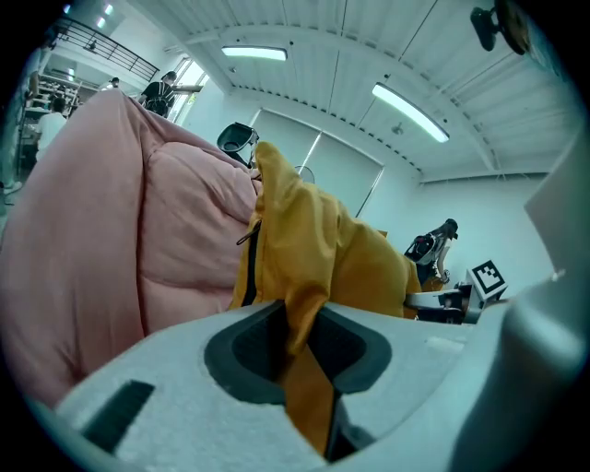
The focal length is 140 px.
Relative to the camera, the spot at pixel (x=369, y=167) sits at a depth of 298.4 cm.
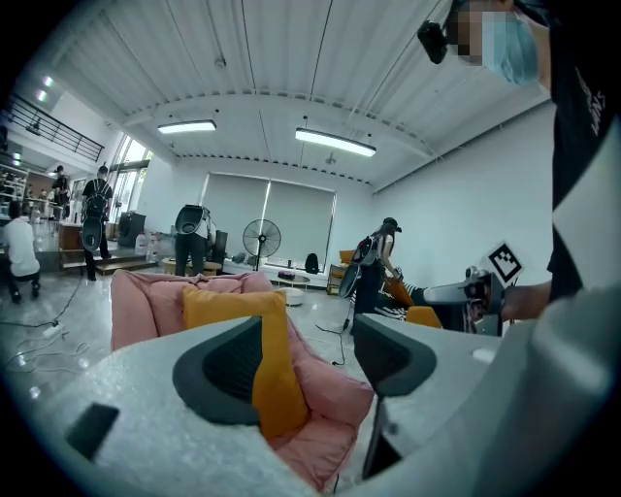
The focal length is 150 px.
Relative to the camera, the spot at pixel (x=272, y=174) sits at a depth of 342.0 cm.
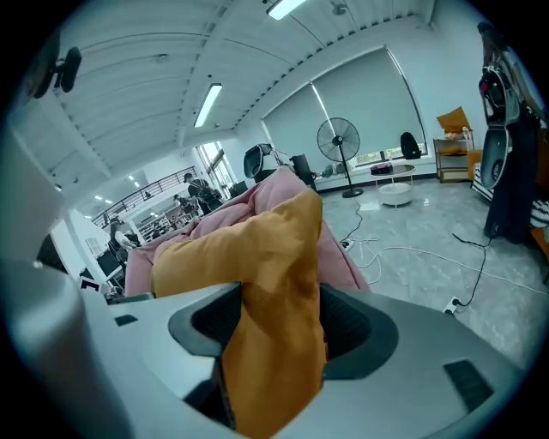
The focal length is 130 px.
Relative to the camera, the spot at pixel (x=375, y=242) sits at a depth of 105.4 cm.
